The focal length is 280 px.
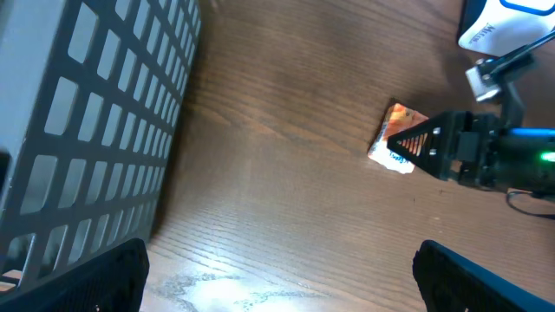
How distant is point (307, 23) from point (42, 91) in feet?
1.123

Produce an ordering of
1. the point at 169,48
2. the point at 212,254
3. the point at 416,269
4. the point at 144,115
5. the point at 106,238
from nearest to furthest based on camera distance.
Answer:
the point at 416,269 → the point at 106,238 → the point at 144,115 → the point at 169,48 → the point at 212,254

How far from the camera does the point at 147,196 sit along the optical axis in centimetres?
29.3

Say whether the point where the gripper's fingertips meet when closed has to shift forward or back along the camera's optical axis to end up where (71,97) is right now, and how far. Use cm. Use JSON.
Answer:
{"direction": "forward", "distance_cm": 3.7}

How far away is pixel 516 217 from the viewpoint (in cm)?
37.4

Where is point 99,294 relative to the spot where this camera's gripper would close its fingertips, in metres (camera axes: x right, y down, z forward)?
(-0.047, 0.003, -0.020)

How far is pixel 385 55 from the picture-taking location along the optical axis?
0.387m

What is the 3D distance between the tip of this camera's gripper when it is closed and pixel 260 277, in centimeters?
28.8

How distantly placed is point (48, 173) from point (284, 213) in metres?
0.269

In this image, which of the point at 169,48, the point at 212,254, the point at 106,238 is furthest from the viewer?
the point at 212,254

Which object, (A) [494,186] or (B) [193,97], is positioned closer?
(A) [494,186]

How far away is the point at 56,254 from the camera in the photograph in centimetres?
14.9

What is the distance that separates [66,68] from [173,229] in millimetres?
271

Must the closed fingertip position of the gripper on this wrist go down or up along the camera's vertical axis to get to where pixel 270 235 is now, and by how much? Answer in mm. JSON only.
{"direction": "down", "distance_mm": 67}

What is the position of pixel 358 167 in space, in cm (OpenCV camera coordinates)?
(10.5, 1.5, 37.2)

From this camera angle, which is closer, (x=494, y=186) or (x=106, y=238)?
(x=106, y=238)

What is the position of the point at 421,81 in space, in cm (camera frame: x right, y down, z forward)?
(19.5, -10.4, 38.5)

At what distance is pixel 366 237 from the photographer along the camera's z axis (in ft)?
1.196

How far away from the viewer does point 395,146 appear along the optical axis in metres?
0.318

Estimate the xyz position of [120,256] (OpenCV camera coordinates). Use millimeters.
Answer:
(-48, 30, 85)

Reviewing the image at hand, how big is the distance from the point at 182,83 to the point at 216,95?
0.053m

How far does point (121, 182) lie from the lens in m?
0.215

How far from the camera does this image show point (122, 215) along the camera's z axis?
229 millimetres

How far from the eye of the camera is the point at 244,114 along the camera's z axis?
372 mm

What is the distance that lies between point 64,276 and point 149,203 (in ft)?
0.842

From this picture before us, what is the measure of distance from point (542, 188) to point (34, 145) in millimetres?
342

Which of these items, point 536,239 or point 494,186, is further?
point 536,239
